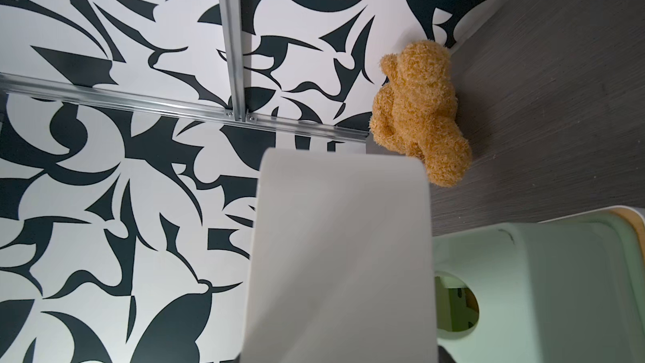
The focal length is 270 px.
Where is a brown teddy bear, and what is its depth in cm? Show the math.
Position in the image: (413, 128)
Opposite edges: (370, 128), (456, 108)
Apparent span = √((456 - 370)² + (128 - 108)²) = 88 px
Real span ≈ 17.4 cm
Depth = focal length × real span / apparent span = 270 × 17.4 / 88 = 53.4 cm
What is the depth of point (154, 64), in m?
0.603
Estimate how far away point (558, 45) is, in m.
0.336
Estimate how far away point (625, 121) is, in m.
0.272
